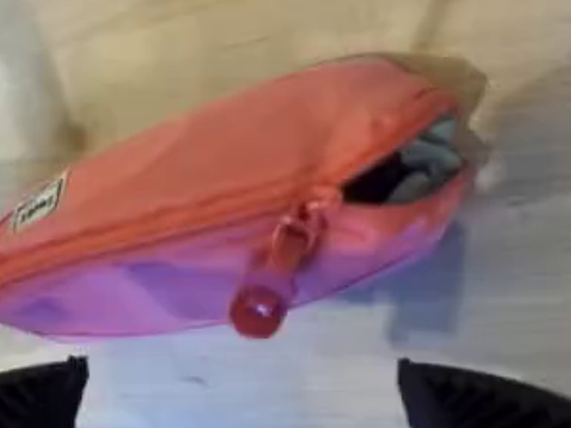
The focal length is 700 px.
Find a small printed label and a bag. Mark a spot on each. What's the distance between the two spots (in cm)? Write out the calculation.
Small printed label: pixel (39, 206), depth ≈ 28.3 cm
Bag: pixel (288, 191), depth ≈ 20.7 cm
Gap in the image plane ≈ 9.6 cm
Depth gap = 28.3 - 20.7 = 7.6 cm
Distance = √(gap in the image plane² + depth gap²) = √(9.6² + 7.6²) = 12.2 cm
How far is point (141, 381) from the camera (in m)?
0.364
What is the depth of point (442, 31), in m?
0.252
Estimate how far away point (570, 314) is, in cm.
27.0
